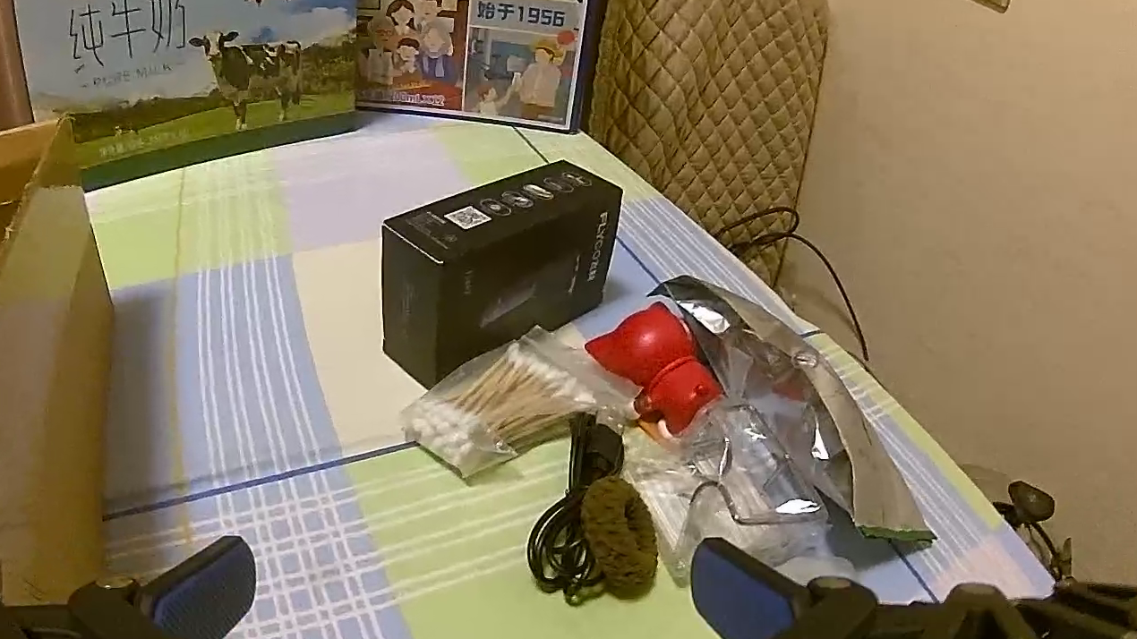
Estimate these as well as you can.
For my lab report, what is the width of the black box seen at column 489, row 263 in cm? Return JSON.
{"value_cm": 7.8}
Who is nearer to the camera, the black box seen at column 489, row 263 or the cardboard box seen at column 205, row 37? Return JSON.
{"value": "black box"}
